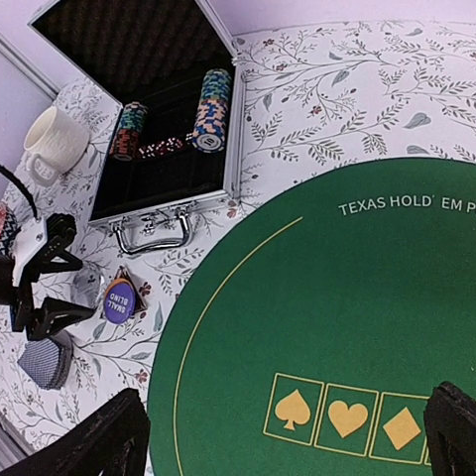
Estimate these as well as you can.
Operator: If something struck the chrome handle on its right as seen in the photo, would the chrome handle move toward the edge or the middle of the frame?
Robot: the edge
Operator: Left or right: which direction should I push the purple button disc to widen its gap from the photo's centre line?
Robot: left
